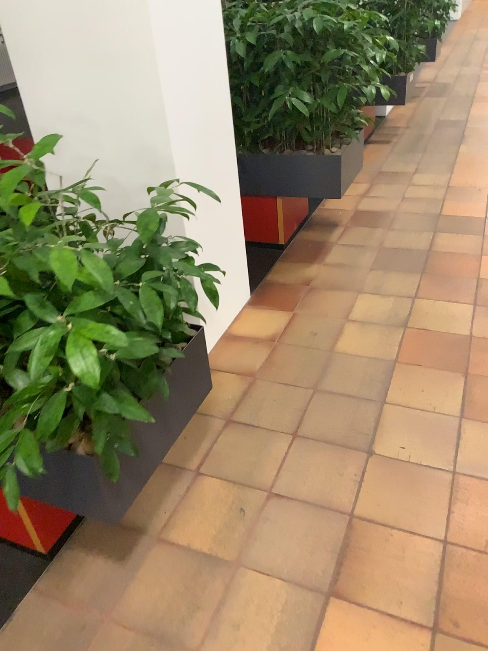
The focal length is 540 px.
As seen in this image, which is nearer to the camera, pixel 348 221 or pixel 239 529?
pixel 239 529

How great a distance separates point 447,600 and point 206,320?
4.37ft

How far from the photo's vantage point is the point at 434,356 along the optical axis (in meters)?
2.12

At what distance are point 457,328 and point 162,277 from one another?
1533 mm

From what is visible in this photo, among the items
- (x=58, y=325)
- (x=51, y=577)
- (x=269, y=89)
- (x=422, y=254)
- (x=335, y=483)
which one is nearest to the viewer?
(x=58, y=325)

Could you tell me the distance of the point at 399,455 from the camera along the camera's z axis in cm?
172

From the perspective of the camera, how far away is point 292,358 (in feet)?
7.22

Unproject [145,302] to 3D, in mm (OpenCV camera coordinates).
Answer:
(-188, -30, 1031)

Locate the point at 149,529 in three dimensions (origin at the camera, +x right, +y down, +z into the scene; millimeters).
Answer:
(-270, 611, 1565)

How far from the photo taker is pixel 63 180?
180cm

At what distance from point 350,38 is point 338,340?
138cm

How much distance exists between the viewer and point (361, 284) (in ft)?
8.71

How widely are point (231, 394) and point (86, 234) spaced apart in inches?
44.0

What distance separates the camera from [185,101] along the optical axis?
6.11 ft

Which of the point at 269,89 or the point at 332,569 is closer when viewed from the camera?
the point at 332,569

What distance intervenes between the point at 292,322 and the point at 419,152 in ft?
8.86

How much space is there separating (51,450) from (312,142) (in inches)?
85.9

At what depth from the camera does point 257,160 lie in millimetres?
2855

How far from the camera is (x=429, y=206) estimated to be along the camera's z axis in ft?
11.2

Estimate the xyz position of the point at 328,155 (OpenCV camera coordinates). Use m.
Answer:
(0.43, -0.83, 2.75)

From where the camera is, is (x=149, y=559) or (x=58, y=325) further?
(x=149, y=559)

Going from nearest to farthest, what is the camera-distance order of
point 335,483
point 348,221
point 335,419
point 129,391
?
point 129,391 → point 335,483 → point 335,419 → point 348,221

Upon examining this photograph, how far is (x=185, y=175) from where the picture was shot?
1.94m
